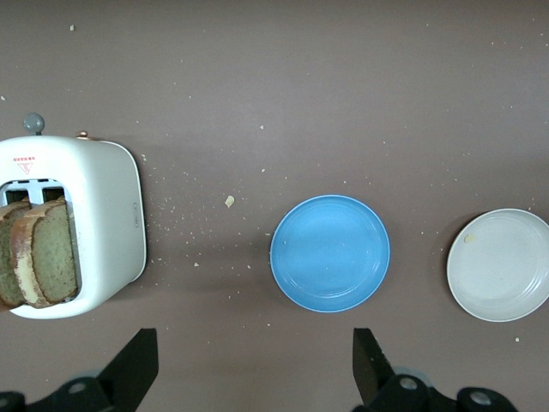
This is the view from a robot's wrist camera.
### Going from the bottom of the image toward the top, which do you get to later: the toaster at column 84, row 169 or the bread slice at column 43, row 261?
the toaster

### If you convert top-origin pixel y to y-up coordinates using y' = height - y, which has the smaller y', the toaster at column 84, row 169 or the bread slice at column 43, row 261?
the bread slice

